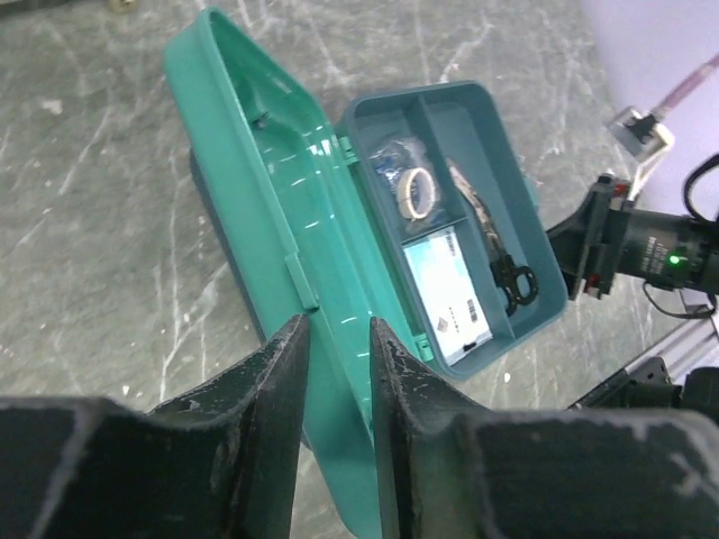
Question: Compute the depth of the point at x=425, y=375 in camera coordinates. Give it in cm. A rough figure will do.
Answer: Approximately 9 cm

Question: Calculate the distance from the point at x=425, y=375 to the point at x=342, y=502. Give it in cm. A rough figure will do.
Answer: Approximately 9 cm

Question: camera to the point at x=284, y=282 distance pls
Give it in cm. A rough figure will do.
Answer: Approximately 15 cm

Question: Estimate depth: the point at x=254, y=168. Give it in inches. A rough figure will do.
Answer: Approximately 6 in

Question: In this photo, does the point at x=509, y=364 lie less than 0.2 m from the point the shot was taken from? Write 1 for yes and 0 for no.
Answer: 0

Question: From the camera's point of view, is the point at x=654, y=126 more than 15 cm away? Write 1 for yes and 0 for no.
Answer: 1

